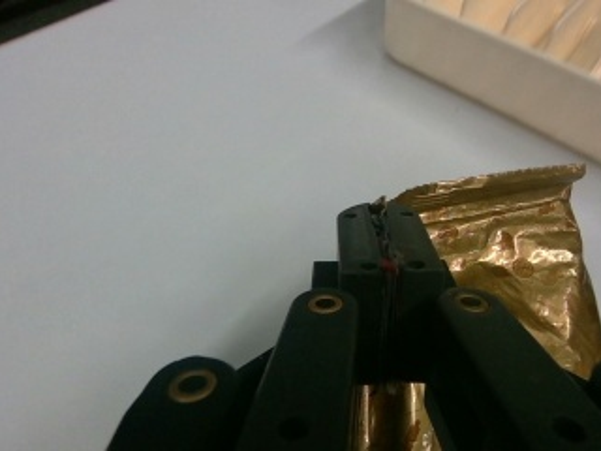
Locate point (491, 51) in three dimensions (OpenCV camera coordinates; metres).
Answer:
(0.107, -0.097, 0.219)

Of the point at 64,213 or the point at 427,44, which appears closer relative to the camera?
the point at 64,213

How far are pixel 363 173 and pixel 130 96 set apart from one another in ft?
0.514

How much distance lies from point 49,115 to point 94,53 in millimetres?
64

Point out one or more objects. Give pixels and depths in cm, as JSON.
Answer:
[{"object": "foil", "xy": [502, 245], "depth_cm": 12.2}]

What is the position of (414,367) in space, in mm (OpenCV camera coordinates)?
(24, 29, 82)

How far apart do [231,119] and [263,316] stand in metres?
0.129

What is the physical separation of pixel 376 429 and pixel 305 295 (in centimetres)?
4.0

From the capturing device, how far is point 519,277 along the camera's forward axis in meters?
0.118

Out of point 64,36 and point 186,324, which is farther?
point 64,36

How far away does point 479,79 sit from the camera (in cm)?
23.7

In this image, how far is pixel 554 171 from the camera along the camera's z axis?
0.124 m

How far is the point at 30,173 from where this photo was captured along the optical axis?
0.232m

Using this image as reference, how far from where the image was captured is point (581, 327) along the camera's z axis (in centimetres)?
11.1

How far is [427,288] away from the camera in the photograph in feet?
0.256

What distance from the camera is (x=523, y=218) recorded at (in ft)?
0.406

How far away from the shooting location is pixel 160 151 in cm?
24.0
